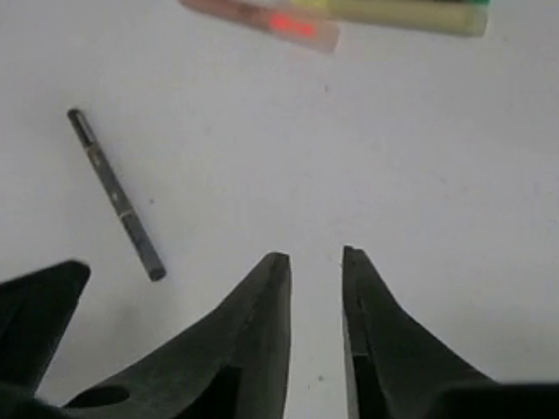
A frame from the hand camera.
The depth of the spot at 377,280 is 4.8in.
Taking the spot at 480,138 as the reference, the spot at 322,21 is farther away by 2.0in.
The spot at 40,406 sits 1.5in from the camera.
